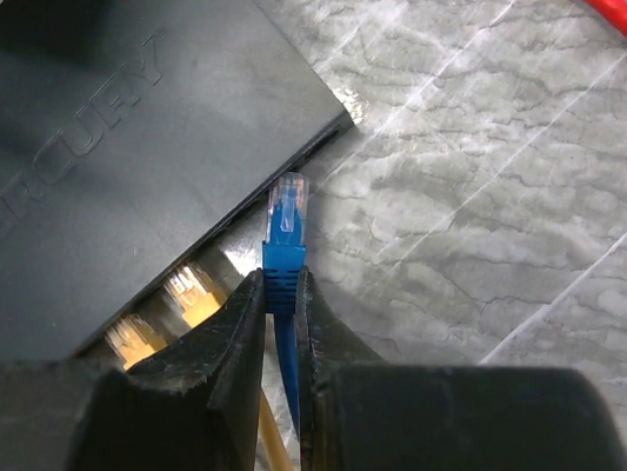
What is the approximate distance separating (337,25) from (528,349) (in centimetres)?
11.9

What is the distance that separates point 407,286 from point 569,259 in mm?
49

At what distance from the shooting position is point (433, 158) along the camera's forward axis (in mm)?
147

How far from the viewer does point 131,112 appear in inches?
5.32

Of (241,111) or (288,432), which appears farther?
(288,432)

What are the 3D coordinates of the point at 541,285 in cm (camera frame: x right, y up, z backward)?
(7.0, -1.5, -14.4)

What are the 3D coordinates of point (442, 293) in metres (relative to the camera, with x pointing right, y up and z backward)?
(0.041, -0.019, -0.150)

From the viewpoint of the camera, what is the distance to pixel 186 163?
0.13m

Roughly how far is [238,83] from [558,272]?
111 millimetres

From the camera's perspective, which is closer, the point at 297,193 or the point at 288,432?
the point at 297,193

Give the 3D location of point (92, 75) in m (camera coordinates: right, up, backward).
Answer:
(-0.067, 0.048, -0.136)

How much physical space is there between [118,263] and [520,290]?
0.12 metres

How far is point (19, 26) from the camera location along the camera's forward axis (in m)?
0.14

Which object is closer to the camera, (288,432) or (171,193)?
(171,193)

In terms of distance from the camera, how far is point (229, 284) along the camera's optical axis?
161 mm

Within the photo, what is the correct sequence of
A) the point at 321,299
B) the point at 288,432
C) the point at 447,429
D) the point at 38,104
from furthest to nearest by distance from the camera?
1. the point at 288,432
2. the point at 38,104
3. the point at 321,299
4. the point at 447,429

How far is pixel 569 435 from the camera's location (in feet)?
0.10

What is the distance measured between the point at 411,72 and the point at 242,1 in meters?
0.06

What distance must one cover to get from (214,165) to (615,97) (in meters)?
0.12

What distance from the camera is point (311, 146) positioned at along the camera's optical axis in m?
0.13

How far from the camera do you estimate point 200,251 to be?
0.530 feet

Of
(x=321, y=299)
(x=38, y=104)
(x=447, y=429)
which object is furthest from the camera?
(x=38, y=104)

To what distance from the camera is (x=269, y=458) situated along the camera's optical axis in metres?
0.15
